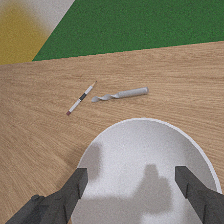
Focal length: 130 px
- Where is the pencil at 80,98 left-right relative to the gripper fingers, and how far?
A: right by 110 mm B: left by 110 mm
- B
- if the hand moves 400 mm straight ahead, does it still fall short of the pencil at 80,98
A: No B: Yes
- A
